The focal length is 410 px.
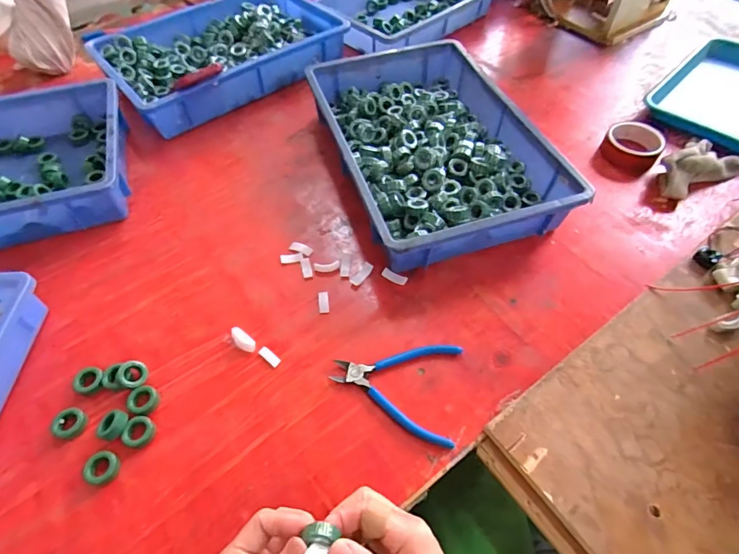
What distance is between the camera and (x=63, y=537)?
1.271ft

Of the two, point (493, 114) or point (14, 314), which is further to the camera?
point (493, 114)

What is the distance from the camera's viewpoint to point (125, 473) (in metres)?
0.42

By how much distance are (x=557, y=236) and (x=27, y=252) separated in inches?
29.65

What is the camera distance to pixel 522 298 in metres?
0.53

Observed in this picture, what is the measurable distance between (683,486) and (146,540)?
514 mm

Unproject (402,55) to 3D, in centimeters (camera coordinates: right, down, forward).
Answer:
(6.1, -40.1, 75.0)

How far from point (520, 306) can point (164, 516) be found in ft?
1.48

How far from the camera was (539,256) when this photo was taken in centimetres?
56.7

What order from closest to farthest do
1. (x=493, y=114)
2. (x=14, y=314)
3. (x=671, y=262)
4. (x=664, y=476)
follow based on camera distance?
(x=664, y=476) < (x=14, y=314) < (x=671, y=262) < (x=493, y=114)

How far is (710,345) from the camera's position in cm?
48.2

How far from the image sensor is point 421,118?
67.1 centimetres

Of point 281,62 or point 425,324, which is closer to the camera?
point 425,324

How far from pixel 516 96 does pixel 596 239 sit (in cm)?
34.3

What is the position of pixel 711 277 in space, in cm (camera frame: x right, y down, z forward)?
(43.0, 0.0, 52.1)

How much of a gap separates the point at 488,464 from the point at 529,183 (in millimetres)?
405

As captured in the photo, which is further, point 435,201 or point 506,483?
point 435,201

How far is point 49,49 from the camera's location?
788mm

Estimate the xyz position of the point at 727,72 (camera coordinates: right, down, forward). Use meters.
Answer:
(0.727, -0.415, 0.842)

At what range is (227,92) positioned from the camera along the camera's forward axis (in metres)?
0.73

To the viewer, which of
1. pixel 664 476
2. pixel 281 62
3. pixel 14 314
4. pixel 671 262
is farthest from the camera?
pixel 281 62

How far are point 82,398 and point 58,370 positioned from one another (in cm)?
6.1

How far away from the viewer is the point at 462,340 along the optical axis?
49.8cm
